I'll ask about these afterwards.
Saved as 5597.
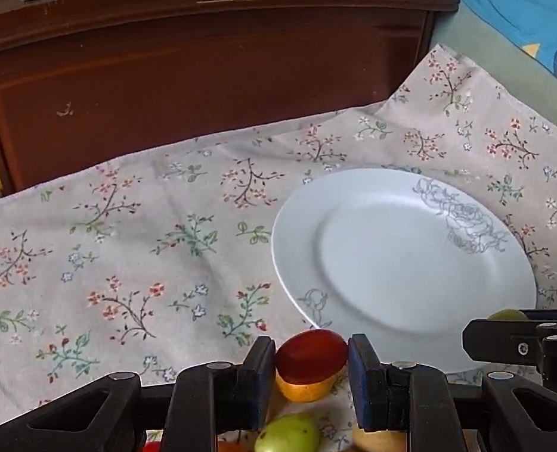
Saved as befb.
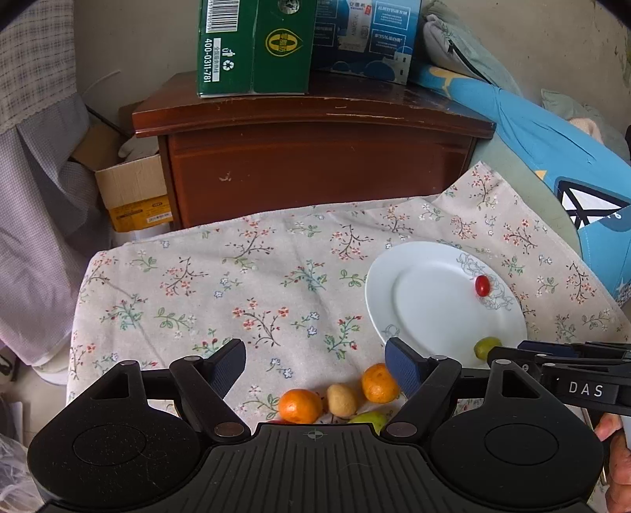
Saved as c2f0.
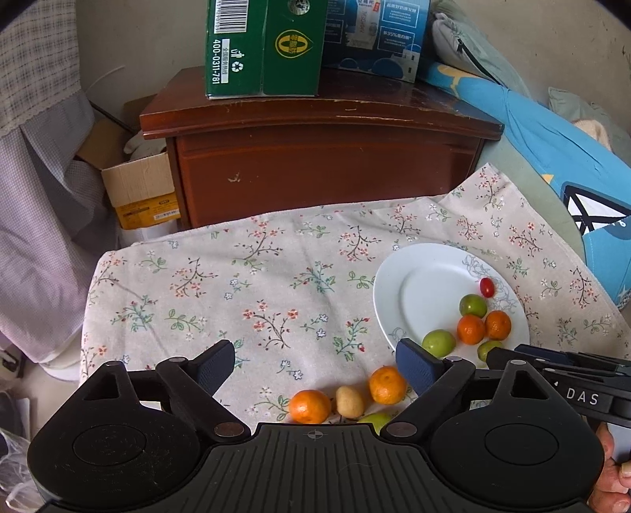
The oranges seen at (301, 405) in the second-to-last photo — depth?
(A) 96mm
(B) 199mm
(B) 199mm
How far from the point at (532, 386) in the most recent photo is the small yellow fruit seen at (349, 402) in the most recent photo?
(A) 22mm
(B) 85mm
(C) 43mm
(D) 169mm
(D) 169mm
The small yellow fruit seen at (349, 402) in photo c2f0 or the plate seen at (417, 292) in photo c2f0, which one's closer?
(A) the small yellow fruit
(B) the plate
(A) the small yellow fruit
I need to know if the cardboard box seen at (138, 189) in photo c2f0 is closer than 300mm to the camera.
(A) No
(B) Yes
(A) No
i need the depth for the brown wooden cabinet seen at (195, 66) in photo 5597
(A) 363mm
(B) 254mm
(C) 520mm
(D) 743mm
(A) 363mm
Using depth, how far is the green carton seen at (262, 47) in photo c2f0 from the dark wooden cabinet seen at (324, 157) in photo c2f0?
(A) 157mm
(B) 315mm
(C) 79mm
(A) 157mm
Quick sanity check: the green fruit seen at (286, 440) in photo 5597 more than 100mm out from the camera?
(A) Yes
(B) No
(A) Yes
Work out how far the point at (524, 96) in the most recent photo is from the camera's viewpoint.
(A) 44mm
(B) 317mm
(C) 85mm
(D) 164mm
(B) 317mm
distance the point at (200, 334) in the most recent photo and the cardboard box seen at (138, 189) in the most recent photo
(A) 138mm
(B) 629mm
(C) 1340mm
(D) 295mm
(D) 295mm
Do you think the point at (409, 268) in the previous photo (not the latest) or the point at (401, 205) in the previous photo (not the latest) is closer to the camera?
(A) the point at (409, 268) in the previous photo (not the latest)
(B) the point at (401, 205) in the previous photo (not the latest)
(A) the point at (409, 268) in the previous photo (not the latest)
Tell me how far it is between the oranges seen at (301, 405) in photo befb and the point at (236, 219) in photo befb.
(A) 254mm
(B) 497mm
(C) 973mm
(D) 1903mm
(A) 254mm
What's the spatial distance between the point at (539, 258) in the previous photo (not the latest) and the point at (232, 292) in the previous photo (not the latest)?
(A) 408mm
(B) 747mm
(A) 408mm
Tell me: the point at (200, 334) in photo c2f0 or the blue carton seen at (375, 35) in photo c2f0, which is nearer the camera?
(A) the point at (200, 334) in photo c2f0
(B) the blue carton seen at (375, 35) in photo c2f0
(A) the point at (200, 334) in photo c2f0
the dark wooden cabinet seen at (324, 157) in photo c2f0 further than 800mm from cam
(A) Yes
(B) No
(B) No
